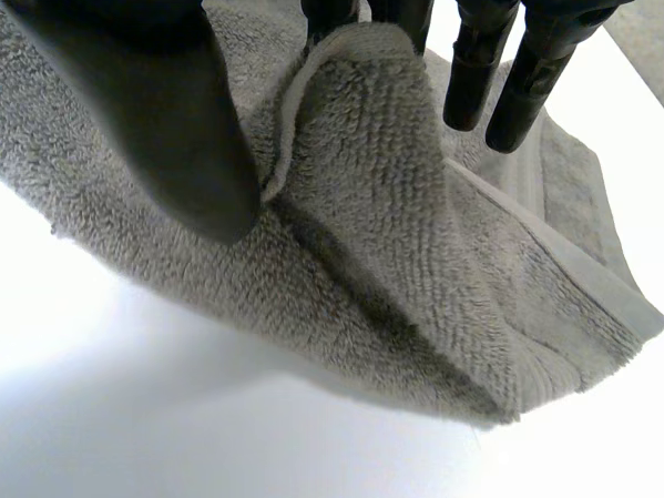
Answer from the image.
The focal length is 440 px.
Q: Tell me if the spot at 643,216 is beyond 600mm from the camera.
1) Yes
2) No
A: 2
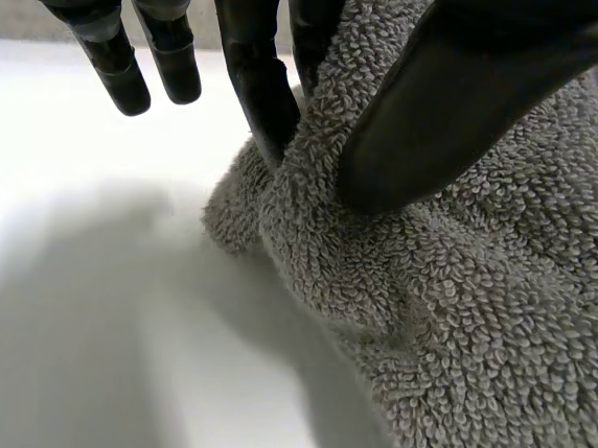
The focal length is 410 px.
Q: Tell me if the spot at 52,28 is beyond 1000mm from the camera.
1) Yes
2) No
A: 2
